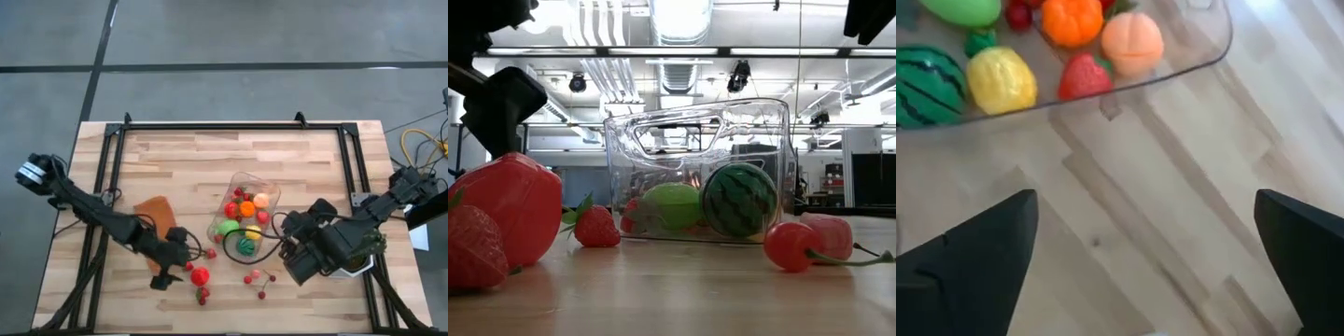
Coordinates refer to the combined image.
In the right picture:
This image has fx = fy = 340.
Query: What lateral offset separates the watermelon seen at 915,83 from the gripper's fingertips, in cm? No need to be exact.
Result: left by 14 cm
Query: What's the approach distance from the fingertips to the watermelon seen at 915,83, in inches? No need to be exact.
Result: 5 in
